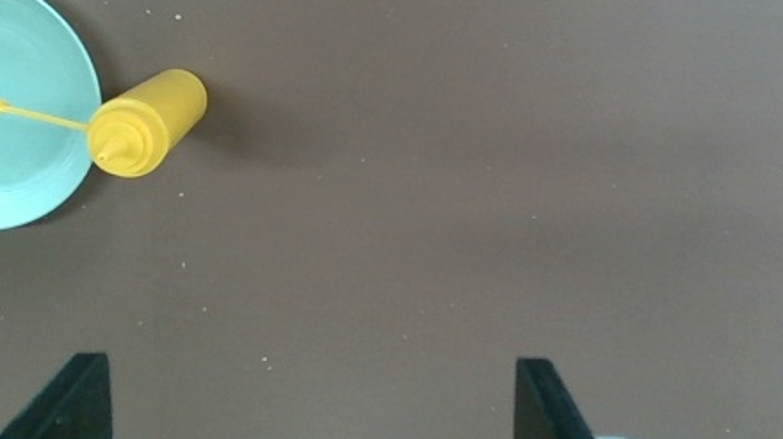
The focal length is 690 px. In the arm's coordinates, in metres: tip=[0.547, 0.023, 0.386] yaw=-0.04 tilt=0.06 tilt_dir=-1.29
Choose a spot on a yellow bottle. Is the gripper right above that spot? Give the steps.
Yellow bottle: pixel (137, 127)
Where the gripper would land: (338, 114)
Error right in the picture ~ -0.113 m
Error up in the picture ~ 0.019 m
Picture right, in the arm's axes = (cos(yaw), sin(yaw)) = (cos(-0.04), sin(-0.04)) = (0.999, -0.040)
Picture up, in the arm's axes = (-sin(yaw), cos(yaw)) = (0.040, 0.999)
Move = error right * picture right + error up * picture up = -0.113 * (0.999, -0.040) + 0.019 * (0.040, 0.999) = (-0.112, 0.024) m
Goal = tip + move = (0.547, 0.023) + (-0.112, 0.024) = (0.435, 0.047) m
Distance to move = sqrt((-0.112)**2 + 0.024**2) = 0.115 m
Lined up (within 0.02 m)? 0.115 >= 0.02, so no
